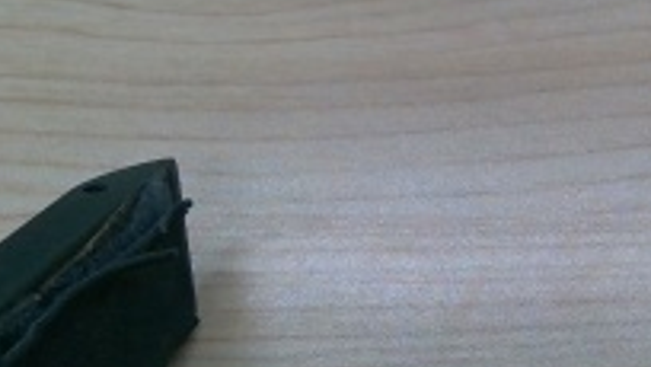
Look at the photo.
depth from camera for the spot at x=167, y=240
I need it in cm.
8.5 centimeters.
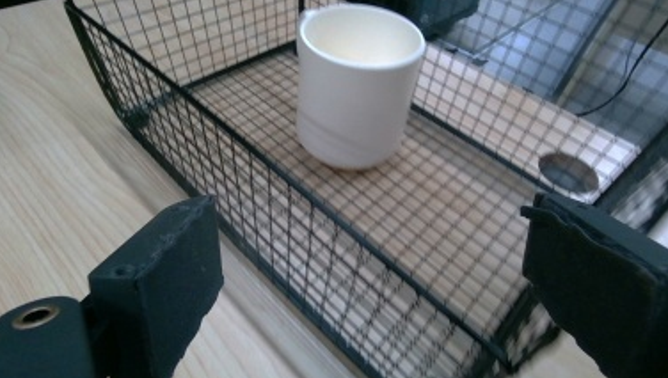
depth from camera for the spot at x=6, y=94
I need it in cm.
33.8 centimeters.
